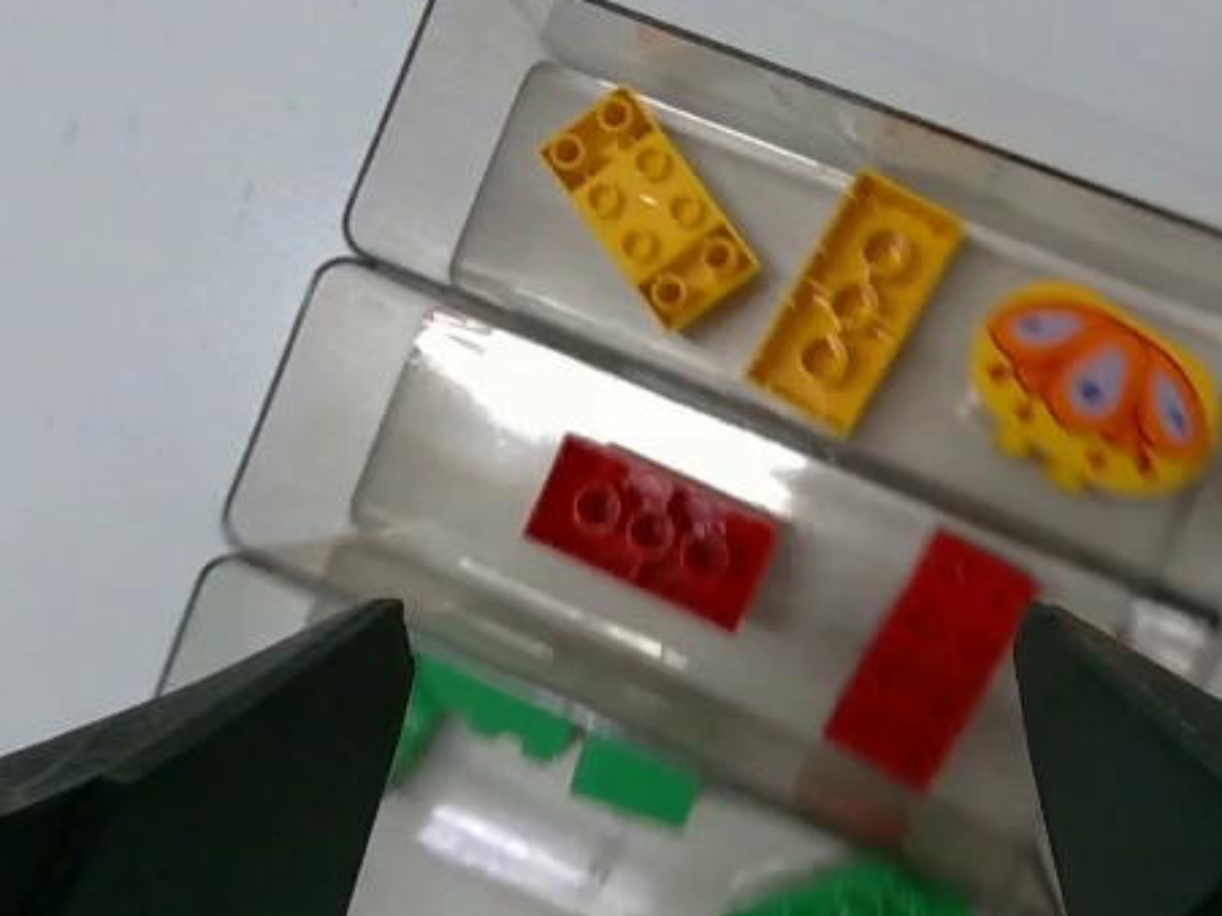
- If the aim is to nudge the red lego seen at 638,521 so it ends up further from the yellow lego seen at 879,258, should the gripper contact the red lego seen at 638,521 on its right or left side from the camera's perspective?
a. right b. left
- a.
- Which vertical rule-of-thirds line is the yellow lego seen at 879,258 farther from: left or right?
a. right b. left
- b.
